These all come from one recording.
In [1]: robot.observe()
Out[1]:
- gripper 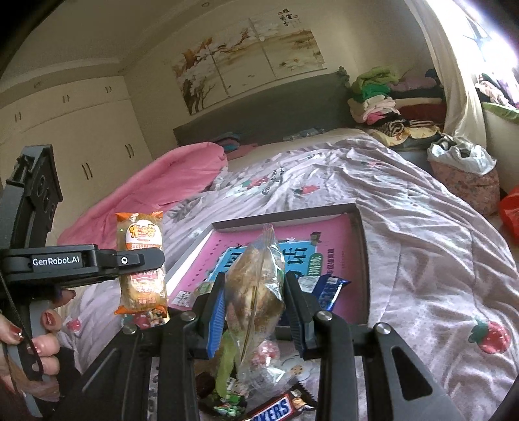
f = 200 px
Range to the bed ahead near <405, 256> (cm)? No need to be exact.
About 20 centimetres from the camera.

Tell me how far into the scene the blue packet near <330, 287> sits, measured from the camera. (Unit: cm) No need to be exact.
Somewhere near 19 centimetres.

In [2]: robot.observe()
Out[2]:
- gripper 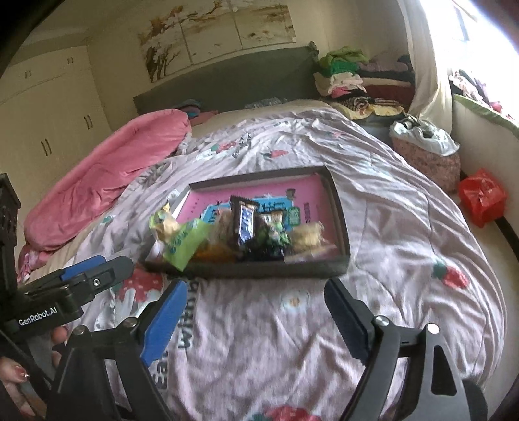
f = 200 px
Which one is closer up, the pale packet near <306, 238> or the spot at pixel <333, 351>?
Going with the spot at pixel <333, 351>.

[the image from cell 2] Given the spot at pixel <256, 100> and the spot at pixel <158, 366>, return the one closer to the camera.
The spot at pixel <158, 366> is closest.

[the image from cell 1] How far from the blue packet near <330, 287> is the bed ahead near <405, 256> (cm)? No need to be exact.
I get 12 centimetres.

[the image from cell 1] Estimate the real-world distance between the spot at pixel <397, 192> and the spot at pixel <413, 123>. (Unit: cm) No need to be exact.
Best guess: 131 centimetres.

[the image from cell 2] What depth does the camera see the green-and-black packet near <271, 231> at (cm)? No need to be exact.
Its depth is about 23 centimetres.

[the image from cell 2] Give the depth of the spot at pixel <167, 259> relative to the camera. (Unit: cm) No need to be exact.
24 centimetres or so.

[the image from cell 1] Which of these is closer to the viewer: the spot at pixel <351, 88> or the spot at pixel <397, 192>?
The spot at pixel <397, 192>.

